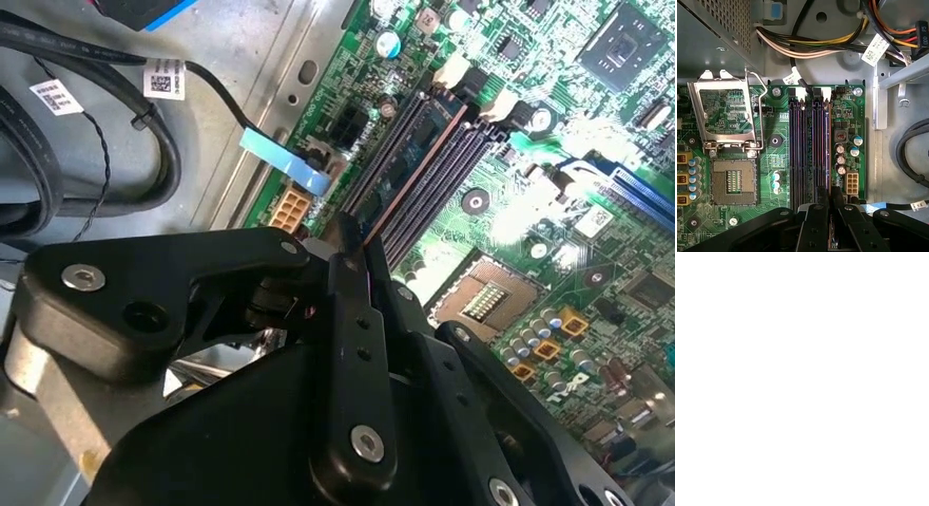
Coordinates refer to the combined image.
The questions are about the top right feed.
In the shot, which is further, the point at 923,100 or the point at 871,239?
the point at 923,100

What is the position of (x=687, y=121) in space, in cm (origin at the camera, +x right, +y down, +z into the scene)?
(-10.2, -0.4, 19.0)

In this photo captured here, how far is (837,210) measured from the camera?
115 millimetres

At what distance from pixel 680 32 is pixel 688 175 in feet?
0.428

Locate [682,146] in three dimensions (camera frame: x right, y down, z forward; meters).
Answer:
(-0.107, 0.019, 0.190)

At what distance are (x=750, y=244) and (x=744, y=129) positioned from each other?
11.5 centimetres

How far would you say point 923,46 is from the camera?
152mm

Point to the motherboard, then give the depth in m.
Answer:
(778, 158), 0.187 m

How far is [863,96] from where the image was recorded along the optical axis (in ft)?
0.600

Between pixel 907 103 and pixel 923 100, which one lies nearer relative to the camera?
pixel 907 103

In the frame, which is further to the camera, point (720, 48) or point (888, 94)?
point (888, 94)

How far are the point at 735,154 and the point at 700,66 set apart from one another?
77 millimetres

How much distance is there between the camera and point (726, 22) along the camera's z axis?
112mm

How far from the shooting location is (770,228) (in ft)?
0.305

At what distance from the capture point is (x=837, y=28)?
191 mm

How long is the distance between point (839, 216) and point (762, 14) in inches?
7.08

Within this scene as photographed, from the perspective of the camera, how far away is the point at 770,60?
0.194 m

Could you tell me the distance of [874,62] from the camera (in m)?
0.160
